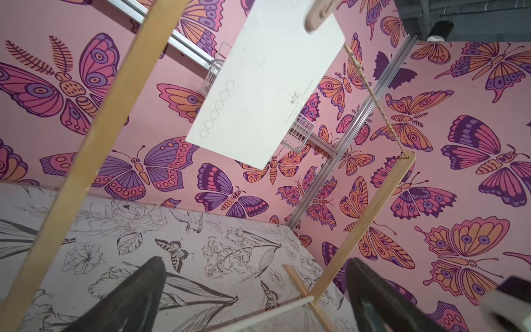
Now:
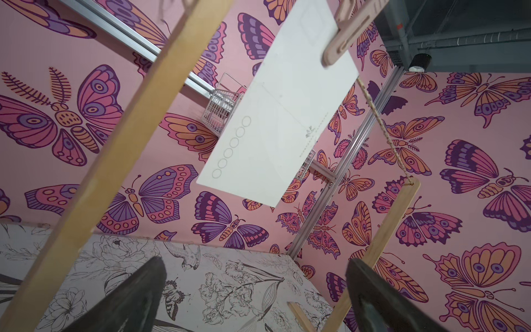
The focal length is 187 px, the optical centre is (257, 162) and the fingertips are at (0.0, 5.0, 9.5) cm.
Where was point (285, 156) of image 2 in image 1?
[270, 121]
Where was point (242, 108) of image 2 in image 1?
[225, 71]
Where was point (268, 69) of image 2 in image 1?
[250, 33]
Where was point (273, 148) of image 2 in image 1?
[258, 114]
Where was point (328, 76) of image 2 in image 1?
[313, 42]
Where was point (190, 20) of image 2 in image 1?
out of view
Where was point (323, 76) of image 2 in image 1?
[308, 43]
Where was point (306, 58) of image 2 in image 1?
[288, 22]
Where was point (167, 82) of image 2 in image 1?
[152, 43]
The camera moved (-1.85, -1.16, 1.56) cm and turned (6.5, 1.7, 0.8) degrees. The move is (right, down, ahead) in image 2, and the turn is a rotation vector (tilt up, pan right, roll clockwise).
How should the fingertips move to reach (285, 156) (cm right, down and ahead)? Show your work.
Same point in image 1: (270, 121)
Lens distortion: small
Corrected for the turn = (270, 121) rotated by (-6.5, -1.7, -0.8) degrees = (264, 143)
Disparity in x = 264 - 285 = -21 px
Pixels from centre = 264 - 257 = 7 px
Depth = (focal length * move right - pixels from centre * move ahead) / disparity = (187 * (-1.85) - 7 * 1.56) / (-21) = (-345.95 - 10.92) / (-21) = -356.87 / (-21) = 17.0 cm
Right of the camera = (x - centre x) * depth / focal length = (285 - 257) * 17.0 / 187 = 2.5 cm
Down from the camera = (y - centre y) * depth / focal length = (156 - 162) * 17.0 / 187 = -0.5 cm
Offset = (right, down, depth) - fingertips = (2.5, -0.5, 17.0) - (0.0, 5.0, 9.5) = (2.5, -5.5, 7.5) cm
If I closed now, would that point be between the fingertips? no
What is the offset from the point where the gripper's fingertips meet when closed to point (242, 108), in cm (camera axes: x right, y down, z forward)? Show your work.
Same point in image 1: (225, 71)
Lens distortion: small
Corrected for the turn = (225, 71) rotated by (-6.5, -1.7, -0.8) degrees = (220, 96)
Disparity in x = 220 - 242 = -22 px
Pixels from centre = 220 - 257 = -37 px
Depth = (focal length * move right - pixels from centre * move ahead) / disparity = (187 * (-1.85) - (-37) * 1.56) / (-22) = (-345.95 - (-57.72)) / (-22) = -288.23 / (-22) = 13.1 cm
Right of the camera: about -1.0 cm
Down from the camera: about -3.6 cm
Offset = (right, down, depth) - fingertips = (-1.0, -3.6, 13.1) - (0.0, 5.0, 9.5) = (-1.0, -8.6, 3.6) cm
If I closed now, would that point be between the fingertips? no
